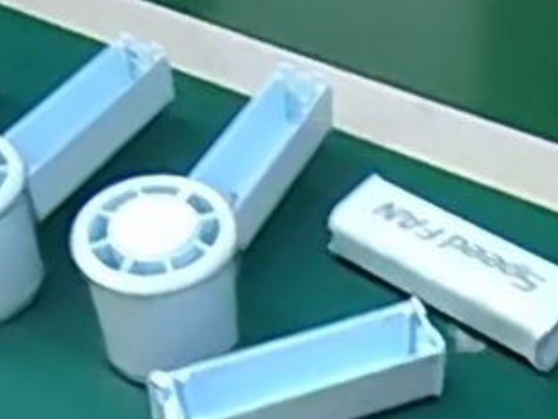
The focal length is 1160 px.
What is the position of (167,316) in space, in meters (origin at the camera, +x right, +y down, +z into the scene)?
(-0.042, 0.040, 0.437)

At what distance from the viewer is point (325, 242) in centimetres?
47.7

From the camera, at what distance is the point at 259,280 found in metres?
0.475

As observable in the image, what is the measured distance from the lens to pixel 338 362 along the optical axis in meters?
0.410

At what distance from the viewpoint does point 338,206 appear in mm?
468

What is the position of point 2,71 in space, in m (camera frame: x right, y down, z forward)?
(-0.133, -0.066, 0.569)

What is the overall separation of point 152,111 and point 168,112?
0.023 metres

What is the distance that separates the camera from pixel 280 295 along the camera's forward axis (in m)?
0.479

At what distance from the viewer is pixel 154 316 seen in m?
0.435

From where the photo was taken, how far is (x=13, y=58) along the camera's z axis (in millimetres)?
570

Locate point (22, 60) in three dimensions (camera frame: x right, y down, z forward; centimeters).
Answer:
(-12.4, -7.2, 57.3)

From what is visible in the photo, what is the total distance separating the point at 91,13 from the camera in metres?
0.632

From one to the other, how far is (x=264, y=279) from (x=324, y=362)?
0.075m

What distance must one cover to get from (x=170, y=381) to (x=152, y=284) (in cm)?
3.4

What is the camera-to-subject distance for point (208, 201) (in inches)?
16.79

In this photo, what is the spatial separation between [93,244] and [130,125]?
11.7cm

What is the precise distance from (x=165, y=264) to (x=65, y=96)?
0.462ft
